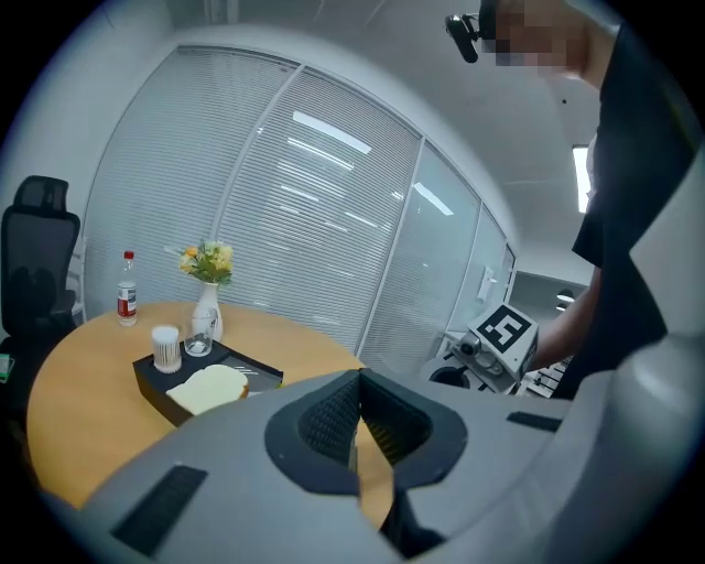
> 370 mm: is pixel (301,358) farther than that from the camera?
Yes
> what depth is pixel (230,285) at
Measure in millimetres. Roughly is fine.
794 mm
> which is nearer, pixel (203,343) or pixel (246,245)
Pixel (203,343)
> Next: pixel (396,346) or pixel (497,334), which is closer to the camera?
Pixel (497,334)
> Taking depth into account, what's the distance between pixel (230,285) and pixel (396,346), in millimetres? Roughly is fine.
1362 mm
